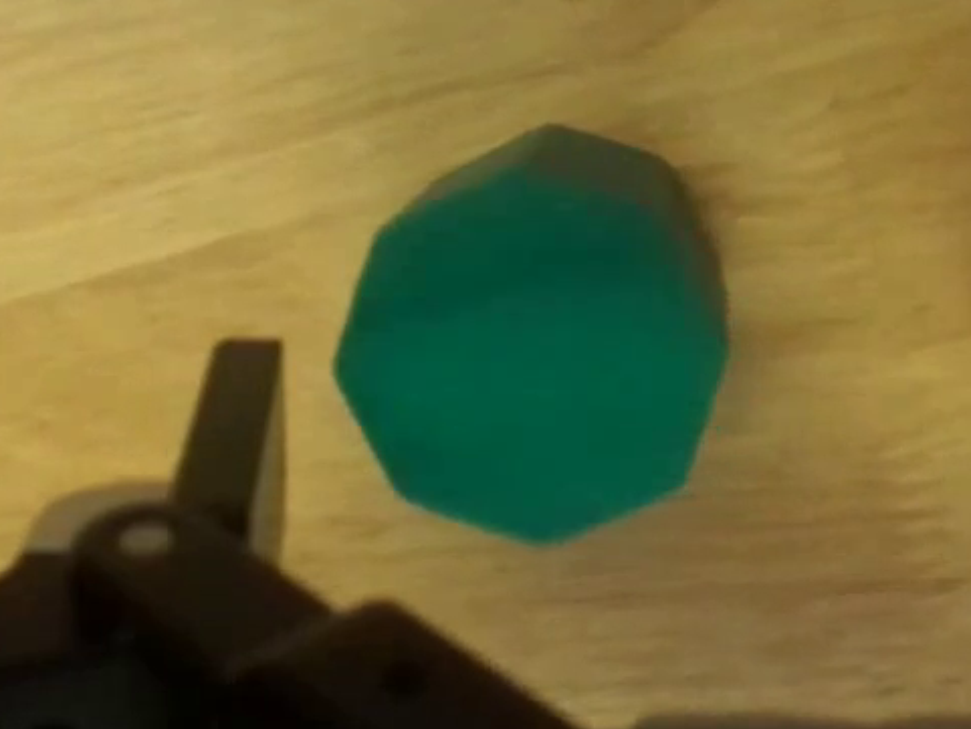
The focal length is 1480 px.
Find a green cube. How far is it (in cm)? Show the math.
Position in the image: (537, 360)
Edge pixels: (359, 274), (717, 388)
Apparent size = √((717 − 359)² + (388 − 274)²) = 376 px
Actual size ≈ 3.7 cm
Distance from the camera = focal length × actual size / apparent size = 1480 × 3.7 / 376 = 14.6 cm
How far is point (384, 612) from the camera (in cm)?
9.9
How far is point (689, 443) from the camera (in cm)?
14.6
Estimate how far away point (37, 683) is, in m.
0.111
